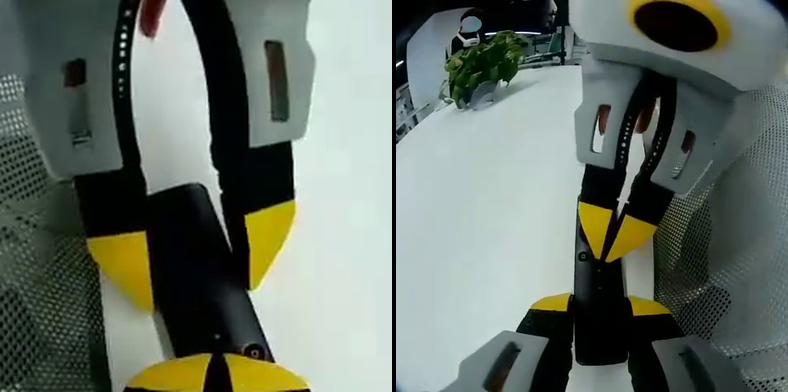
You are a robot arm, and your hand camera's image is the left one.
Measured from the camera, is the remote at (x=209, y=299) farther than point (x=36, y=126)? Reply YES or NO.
YES
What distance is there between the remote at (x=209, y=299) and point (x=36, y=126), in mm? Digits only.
89
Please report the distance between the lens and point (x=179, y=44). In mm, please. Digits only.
245
